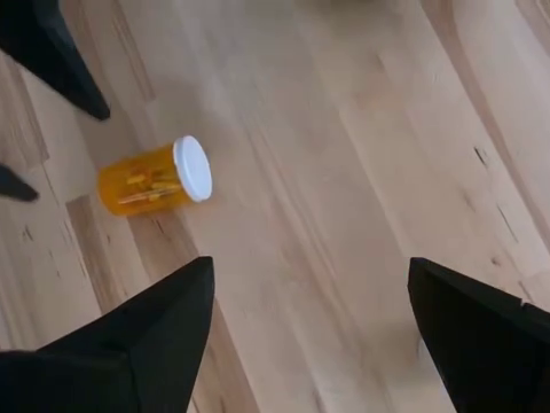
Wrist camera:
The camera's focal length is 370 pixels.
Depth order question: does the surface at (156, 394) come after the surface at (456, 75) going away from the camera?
No

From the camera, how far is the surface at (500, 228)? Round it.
~10 inches

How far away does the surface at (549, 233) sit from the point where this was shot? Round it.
~10 inches

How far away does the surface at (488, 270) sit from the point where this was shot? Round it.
~10 inches

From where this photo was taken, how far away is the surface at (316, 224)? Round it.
~10 inches

